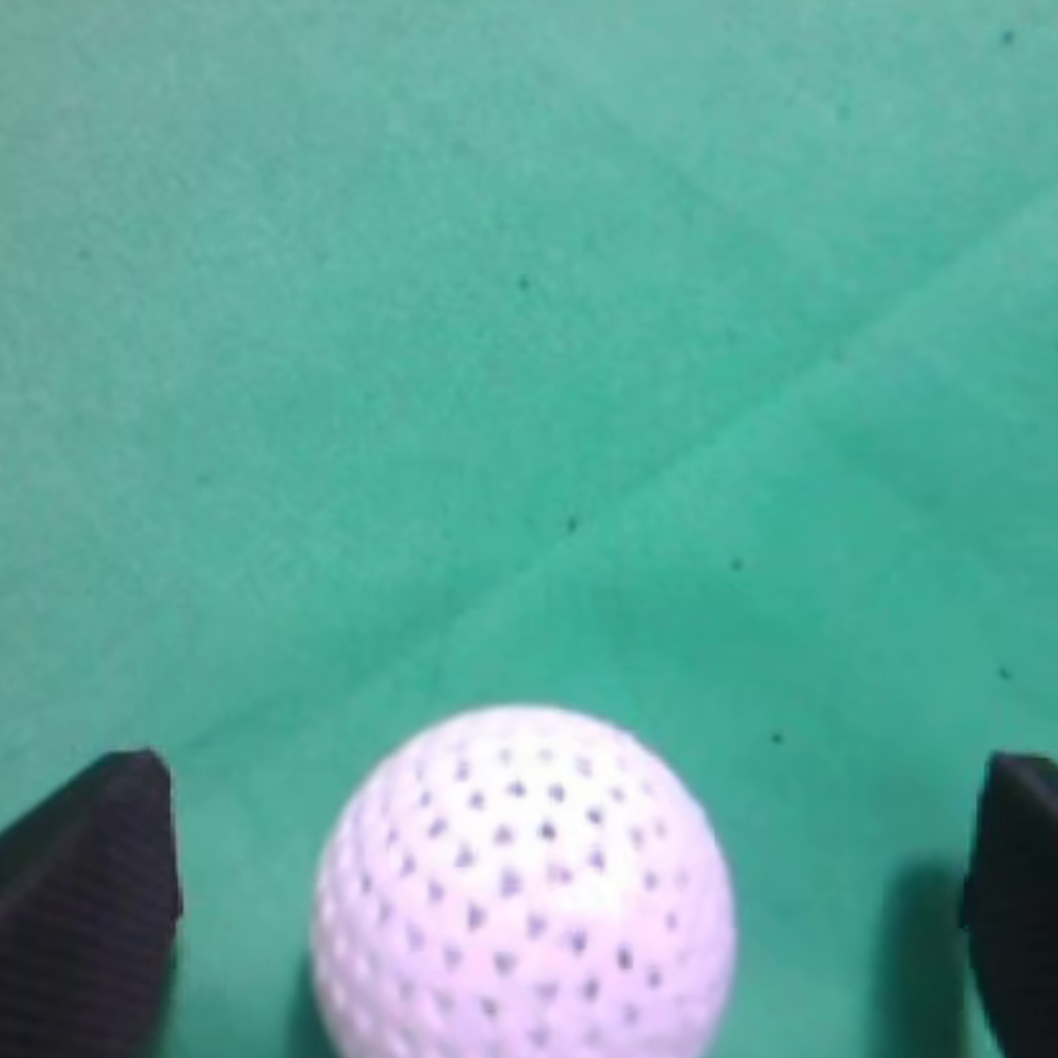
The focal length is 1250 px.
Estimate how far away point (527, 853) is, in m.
0.104
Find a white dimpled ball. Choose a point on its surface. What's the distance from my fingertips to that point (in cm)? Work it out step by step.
Where the fingertips would meet: at (580, 848), depth ≈ 12.0 cm
White dimpled ball: at (525, 924), depth ≈ 10.3 cm
Ahead = object depth - fingertip depth = 10.3 - 12.0 = -1.7 cm
Right of the fingertips ≈ -0.5 cm
Down from the fingertips ≈ 0.1 cm
Straight-line distance = sqrt(ahead^2 + right^2 + down^2) = sqrt((-1.7)^2 + (-0.5)^2 + 0.1^2) = 1.8 cm
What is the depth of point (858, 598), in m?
0.144
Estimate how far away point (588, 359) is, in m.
0.146
